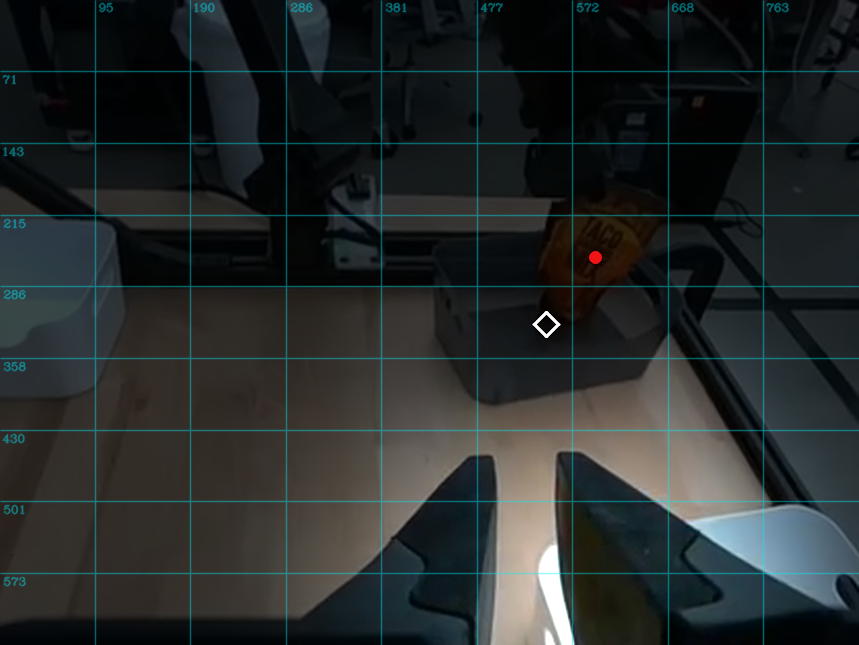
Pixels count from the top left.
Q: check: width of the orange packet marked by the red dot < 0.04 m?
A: no
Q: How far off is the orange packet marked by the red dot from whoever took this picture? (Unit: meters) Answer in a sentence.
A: I'd estimate 0.534 m.
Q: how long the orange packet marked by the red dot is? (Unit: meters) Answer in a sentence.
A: It's about 0.124 m long.
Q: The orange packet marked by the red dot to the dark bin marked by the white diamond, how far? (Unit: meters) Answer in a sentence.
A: My estimate is 0.072 m.
